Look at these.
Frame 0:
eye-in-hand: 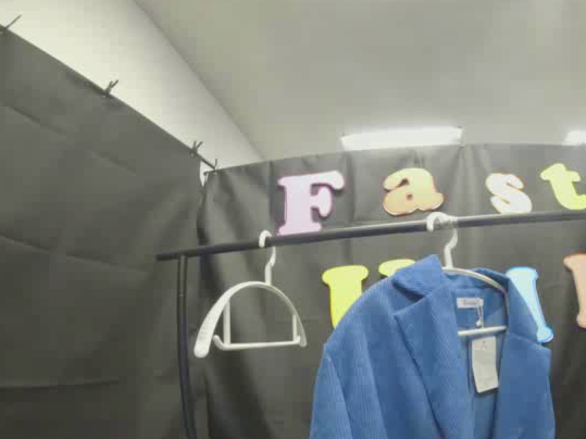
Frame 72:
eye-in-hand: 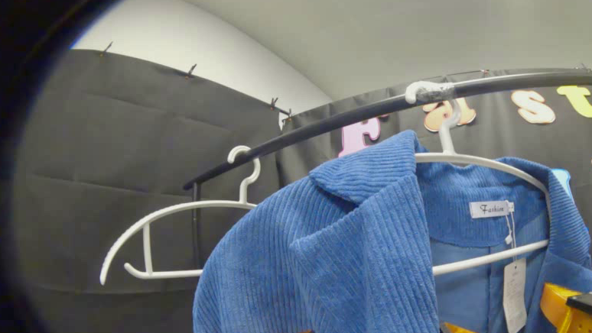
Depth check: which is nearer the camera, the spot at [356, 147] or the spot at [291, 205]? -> the spot at [291, 205]
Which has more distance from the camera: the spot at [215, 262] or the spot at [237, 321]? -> the spot at [215, 262]
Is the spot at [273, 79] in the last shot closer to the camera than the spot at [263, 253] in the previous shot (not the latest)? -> nope
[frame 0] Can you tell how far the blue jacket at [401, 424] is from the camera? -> 0.33 meters
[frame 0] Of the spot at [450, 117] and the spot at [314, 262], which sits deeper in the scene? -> the spot at [450, 117]
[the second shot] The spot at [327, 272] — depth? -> 0.12 meters
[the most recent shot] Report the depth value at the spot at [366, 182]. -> 0.13 meters
